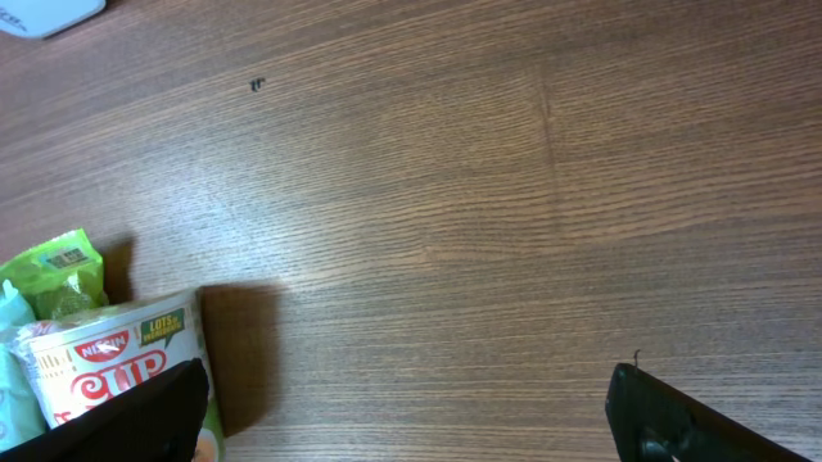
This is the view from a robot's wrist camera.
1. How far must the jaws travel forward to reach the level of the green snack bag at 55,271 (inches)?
6.8
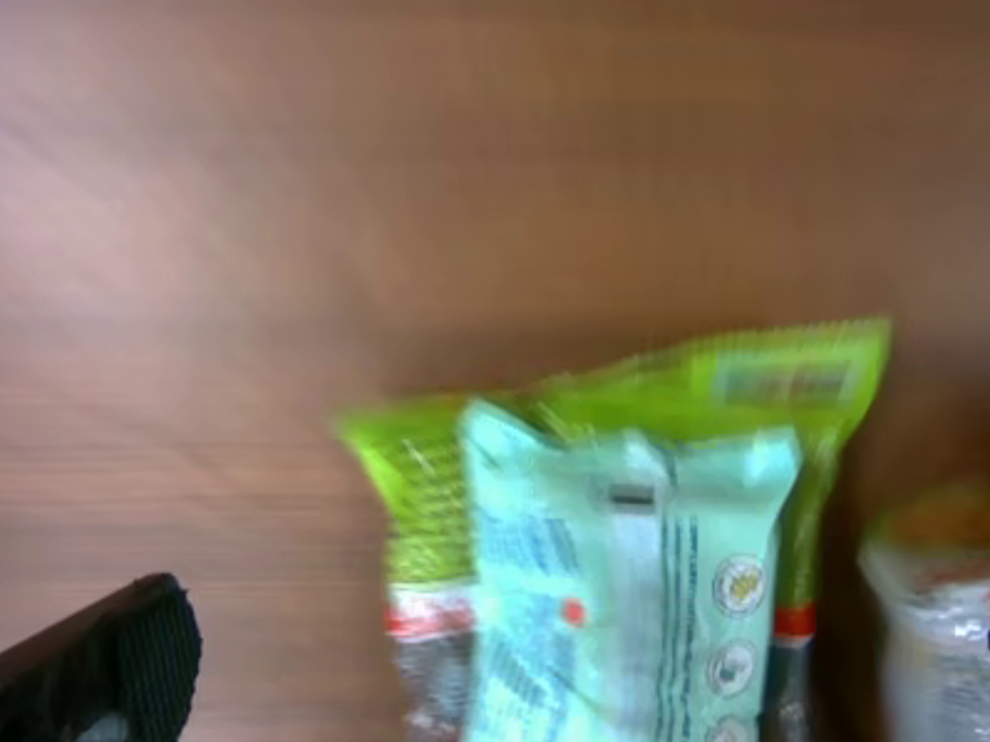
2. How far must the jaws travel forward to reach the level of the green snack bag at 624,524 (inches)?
3.5
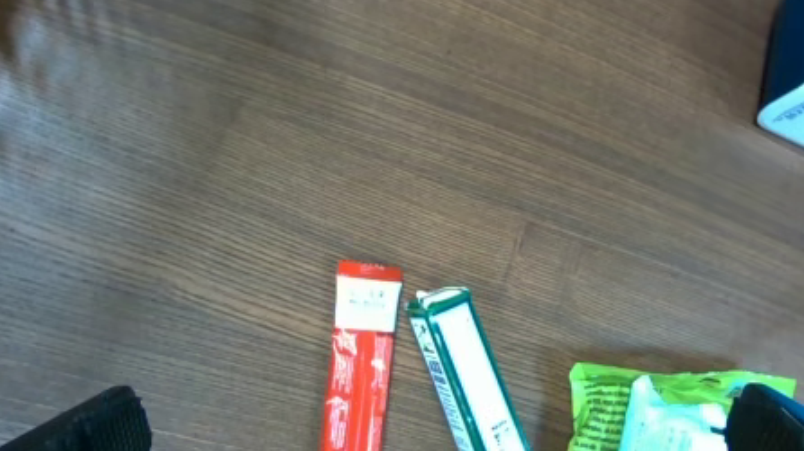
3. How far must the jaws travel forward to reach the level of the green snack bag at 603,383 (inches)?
6.5
